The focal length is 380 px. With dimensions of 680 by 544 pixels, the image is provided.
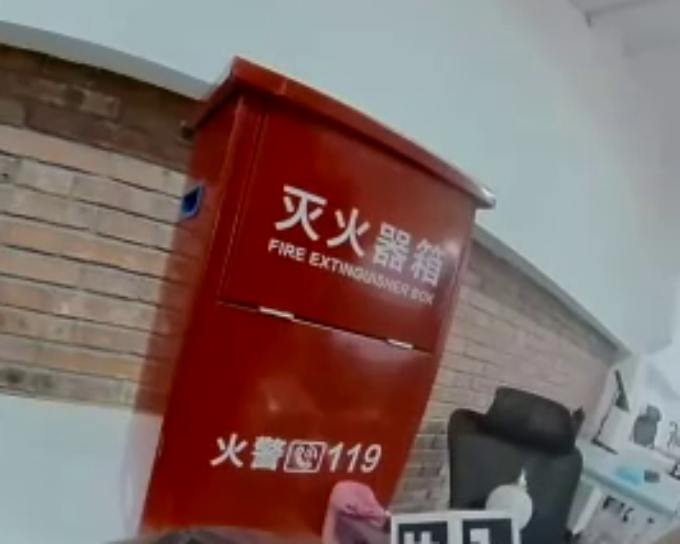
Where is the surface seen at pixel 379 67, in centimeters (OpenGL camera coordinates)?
(11.5, 48.3, -93.7)

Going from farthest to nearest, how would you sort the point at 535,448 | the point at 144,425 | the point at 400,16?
the point at 535,448 > the point at 400,16 > the point at 144,425

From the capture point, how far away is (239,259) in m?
0.347

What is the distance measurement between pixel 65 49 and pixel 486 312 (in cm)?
152.6

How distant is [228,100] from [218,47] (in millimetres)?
415

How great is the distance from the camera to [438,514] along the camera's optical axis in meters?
0.276

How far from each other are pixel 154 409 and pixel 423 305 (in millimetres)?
329

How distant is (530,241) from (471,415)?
63.3cm

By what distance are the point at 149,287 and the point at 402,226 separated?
54.6 cm

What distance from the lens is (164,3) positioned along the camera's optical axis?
60.8 cm

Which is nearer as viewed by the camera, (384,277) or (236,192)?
(236,192)

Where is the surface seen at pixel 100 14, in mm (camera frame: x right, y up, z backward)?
(-362, 473, -536)

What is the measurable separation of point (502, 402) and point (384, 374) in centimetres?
105.5

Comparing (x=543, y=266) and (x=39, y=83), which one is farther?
(x=543, y=266)

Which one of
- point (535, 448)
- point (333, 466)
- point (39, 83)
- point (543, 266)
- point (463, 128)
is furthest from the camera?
point (543, 266)

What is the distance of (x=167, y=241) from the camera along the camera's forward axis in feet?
2.495

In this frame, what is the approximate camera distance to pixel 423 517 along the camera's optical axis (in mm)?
283

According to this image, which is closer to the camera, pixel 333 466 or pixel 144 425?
pixel 144 425

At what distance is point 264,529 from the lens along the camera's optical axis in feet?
1.236

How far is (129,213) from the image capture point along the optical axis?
0.705m

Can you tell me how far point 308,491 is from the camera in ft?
1.333

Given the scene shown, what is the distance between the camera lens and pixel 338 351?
41.4 centimetres

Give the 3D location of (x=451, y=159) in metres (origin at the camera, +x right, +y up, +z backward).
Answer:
(0.309, 0.305, -1.119)
